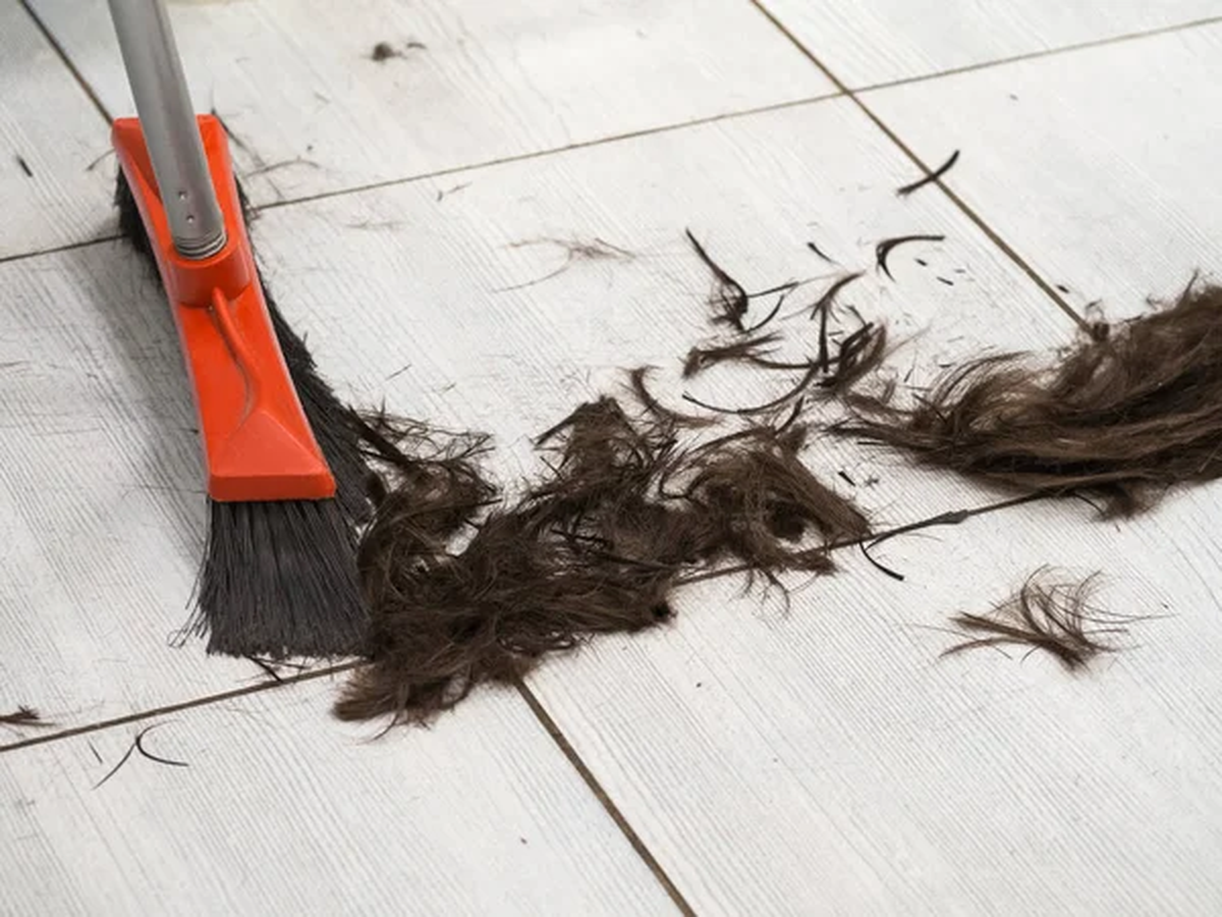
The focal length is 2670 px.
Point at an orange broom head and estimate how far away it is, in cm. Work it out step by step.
Position in the image: (231, 343)
Endpoints: (137, 119), (284, 498)
Span in the image = √((284 − 137)² + (498 − 119)²) = 407 px
Real span ≈ 24.0 cm
Depth = focal length × real span ÷ span in the image = 2670 × 24.0 ÷ 407 = 157.4 cm
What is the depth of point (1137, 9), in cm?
211.8
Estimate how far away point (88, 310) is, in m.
1.744
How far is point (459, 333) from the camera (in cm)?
174.4
